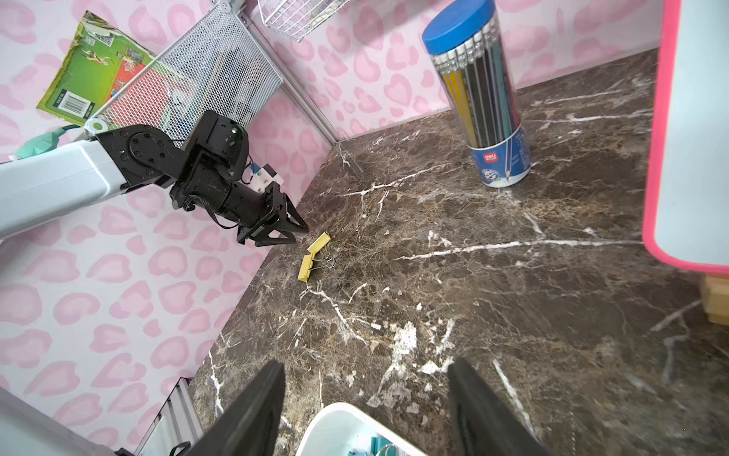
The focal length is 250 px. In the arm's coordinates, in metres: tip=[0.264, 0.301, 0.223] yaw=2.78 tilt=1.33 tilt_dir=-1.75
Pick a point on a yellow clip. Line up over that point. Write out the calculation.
Yellow clip: at (307, 263)
Where the gripper would land: (509, 452)
Gap right in the picture ≈ -0.263 m
Gap up in the picture ≈ 0.284 m
Picture right, in the arm's axes = (cos(yaw), sin(yaw)) = (cos(2.78), sin(2.78)) = (-0.935, 0.354)
Picture up, in the arm's axes = (-sin(yaw), cos(yaw)) = (-0.354, -0.935)
Move = gap right × picture right + gap up × picture up = -0.263 × (-0.935, 0.354) + 0.284 × (-0.354, -0.935) = (0.145, -0.359) m
New position = tip + move = (0.264, 0.301) + (0.145, -0.359) = (0.409, -0.058) m
Length of the move = √(0.145² + (-0.359)²) = 0.387 m
Lined up to begin with (within 0.02 m)? 0.387 ≥ 0.02, so no
